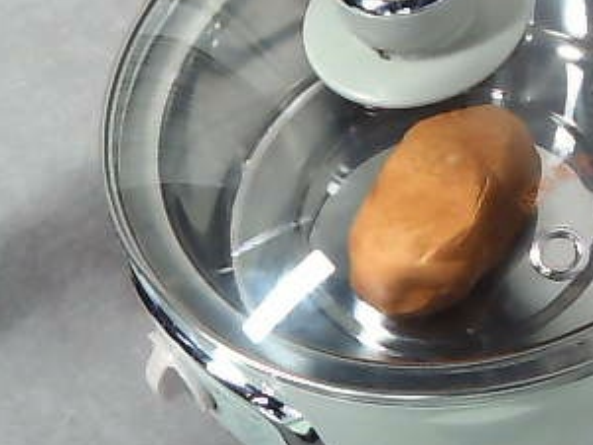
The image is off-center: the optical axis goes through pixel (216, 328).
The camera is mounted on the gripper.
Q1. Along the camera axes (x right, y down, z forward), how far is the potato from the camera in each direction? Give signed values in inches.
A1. (3.3, -1.7, 12.9)

